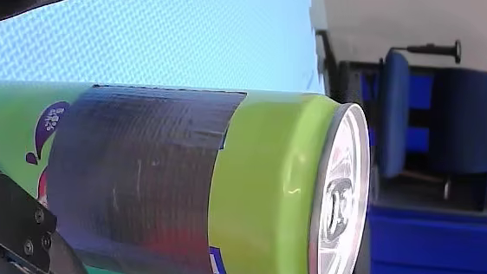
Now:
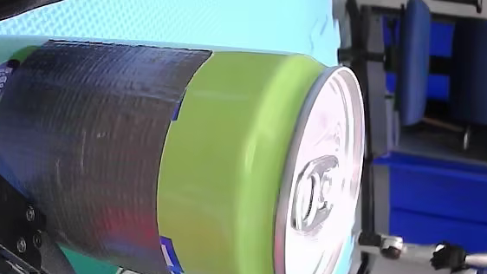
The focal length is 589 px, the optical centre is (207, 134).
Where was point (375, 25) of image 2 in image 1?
[354, 81]
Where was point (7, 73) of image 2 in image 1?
[58, 113]
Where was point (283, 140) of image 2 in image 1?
[313, 161]
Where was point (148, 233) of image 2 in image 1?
[198, 245]
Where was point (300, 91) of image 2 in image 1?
[323, 123]
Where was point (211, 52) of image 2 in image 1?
[245, 93]
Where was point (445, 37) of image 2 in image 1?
[424, 89]
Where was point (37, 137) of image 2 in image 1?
[94, 167]
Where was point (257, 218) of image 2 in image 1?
[294, 225]
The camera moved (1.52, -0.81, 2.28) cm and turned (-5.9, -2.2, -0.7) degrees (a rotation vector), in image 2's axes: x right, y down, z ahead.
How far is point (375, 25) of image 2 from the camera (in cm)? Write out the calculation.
Match in image 1: (354, 81)
Lens distortion: too large to triangulate
Depth: about 258.5 cm
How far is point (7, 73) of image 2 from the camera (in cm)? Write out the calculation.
Match in image 1: (58, 113)
Lens distortion: too large to triangulate
Depth: about 14.2 cm
